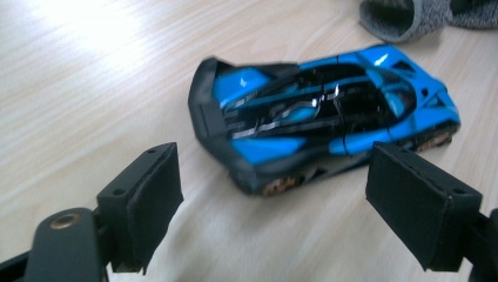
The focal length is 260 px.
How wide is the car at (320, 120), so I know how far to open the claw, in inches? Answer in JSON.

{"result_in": 2.4}

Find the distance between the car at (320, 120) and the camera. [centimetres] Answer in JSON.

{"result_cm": 11.9}

